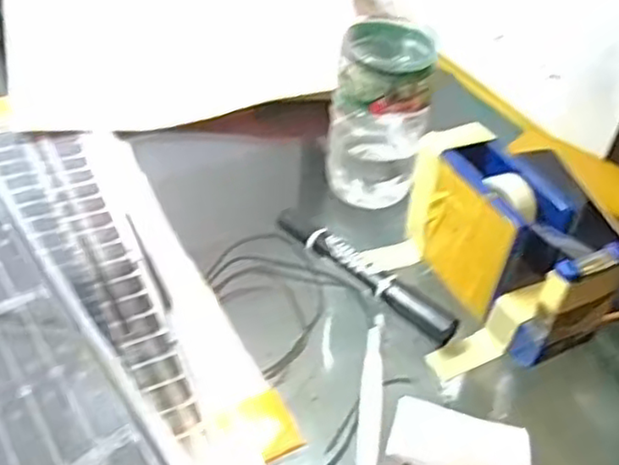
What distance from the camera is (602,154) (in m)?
0.541

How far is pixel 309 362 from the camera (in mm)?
589

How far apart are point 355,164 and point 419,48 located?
88mm

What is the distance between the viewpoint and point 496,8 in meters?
0.607

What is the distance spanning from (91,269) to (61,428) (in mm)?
122

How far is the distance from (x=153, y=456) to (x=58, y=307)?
5.40 inches

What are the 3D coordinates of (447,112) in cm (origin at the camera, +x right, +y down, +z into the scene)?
(12.8, -11.1, 62.8)

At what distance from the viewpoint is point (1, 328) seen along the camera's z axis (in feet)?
1.234

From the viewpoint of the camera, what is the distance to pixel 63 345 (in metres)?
0.361

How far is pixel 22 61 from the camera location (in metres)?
0.565

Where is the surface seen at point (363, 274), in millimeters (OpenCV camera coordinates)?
(34, 26, 418)

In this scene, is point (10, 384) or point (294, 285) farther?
point (294, 285)

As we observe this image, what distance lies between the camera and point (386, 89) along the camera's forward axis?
1.371ft

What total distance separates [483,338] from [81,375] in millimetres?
225

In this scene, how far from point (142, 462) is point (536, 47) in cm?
47.4

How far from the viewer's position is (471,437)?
0.344 meters

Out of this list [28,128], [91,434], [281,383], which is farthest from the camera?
[281,383]

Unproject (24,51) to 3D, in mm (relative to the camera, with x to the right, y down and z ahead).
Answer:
(-233, -148, 573)

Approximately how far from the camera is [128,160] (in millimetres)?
505

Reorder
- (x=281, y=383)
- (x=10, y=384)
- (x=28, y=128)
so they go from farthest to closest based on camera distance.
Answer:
(x=281, y=383)
(x=28, y=128)
(x=10, y=384)

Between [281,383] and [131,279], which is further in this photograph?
[281,383]

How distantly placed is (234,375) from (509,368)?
162mm

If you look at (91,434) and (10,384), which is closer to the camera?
(91,434)
